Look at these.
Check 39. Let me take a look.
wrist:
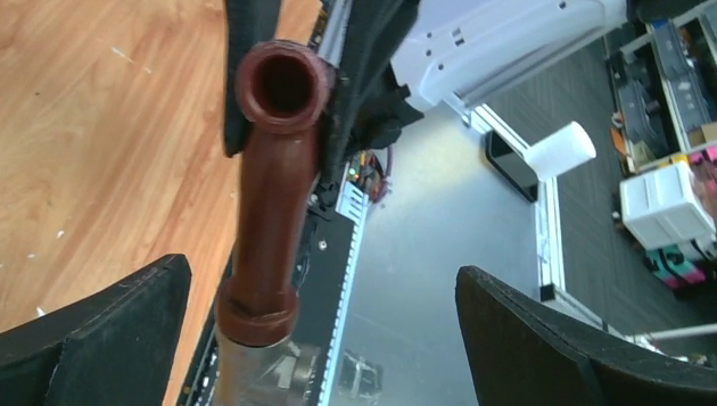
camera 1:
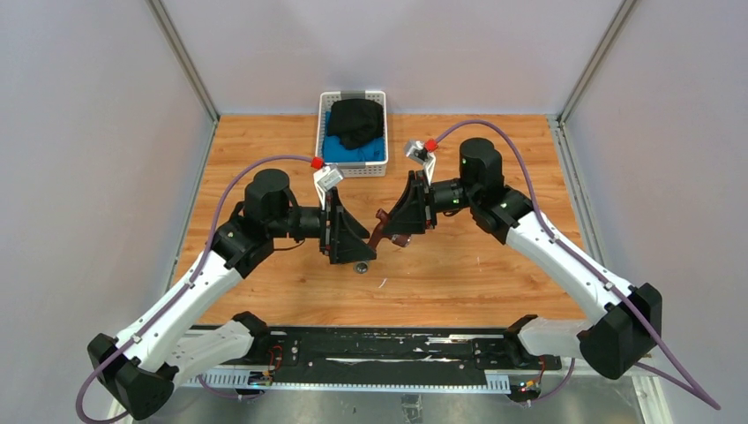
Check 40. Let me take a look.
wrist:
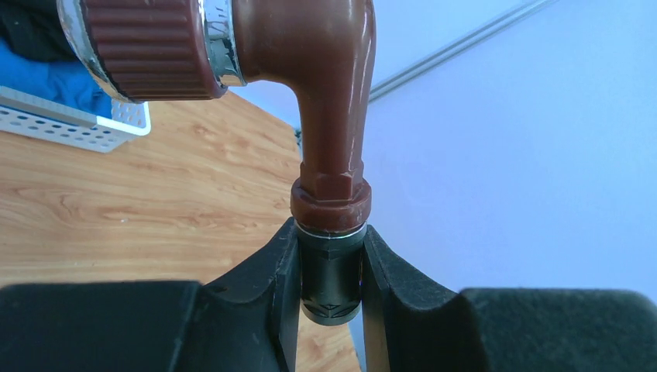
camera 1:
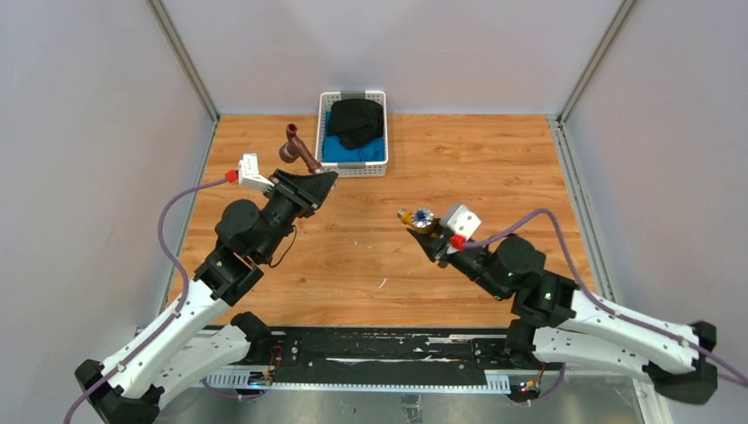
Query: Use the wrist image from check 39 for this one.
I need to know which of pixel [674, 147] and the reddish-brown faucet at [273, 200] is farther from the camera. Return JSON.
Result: {"answer": "pixel [674, 147]"}
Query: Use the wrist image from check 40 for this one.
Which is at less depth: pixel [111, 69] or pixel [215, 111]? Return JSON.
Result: {"answer": "pixel [111, 69]"}
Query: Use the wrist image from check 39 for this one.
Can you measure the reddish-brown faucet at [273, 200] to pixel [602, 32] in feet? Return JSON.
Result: {"answer_ft": 1.3}
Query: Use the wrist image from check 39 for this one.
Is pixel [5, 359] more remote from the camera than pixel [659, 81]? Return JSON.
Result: {"answer": false}
